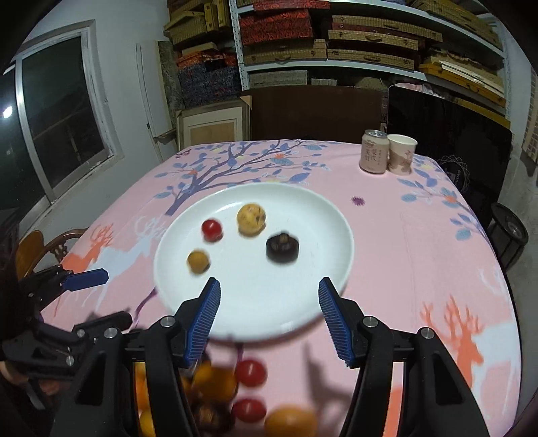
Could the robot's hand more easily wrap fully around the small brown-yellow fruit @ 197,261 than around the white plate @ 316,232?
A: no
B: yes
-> B: yes
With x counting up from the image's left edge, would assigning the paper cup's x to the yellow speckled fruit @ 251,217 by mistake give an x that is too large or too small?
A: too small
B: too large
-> B: too large
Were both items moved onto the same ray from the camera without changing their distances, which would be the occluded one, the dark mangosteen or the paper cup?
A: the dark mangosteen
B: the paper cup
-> B: the paper cup
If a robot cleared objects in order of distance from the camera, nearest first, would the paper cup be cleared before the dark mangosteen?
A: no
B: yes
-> A: no
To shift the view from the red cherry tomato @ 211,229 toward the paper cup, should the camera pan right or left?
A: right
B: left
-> A: right
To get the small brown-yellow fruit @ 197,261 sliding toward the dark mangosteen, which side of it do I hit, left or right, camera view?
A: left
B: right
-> A: left
